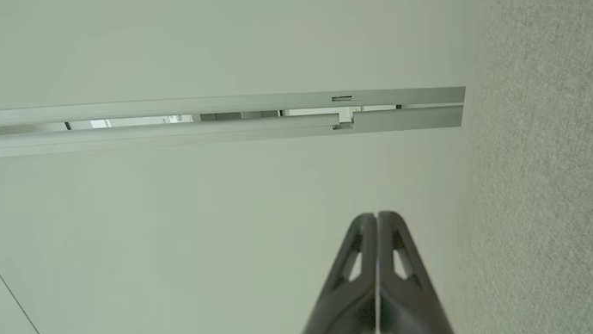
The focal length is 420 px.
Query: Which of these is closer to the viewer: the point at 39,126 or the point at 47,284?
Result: point at 39,126
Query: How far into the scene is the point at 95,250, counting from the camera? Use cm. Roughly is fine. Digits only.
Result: 91
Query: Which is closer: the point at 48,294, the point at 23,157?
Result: point at 23,157
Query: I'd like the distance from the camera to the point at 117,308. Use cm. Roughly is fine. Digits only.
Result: 98
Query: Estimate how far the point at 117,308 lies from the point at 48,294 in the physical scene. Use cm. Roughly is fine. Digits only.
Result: 14
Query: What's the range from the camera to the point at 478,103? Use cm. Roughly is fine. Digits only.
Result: 36
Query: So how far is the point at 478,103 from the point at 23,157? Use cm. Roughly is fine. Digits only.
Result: 78
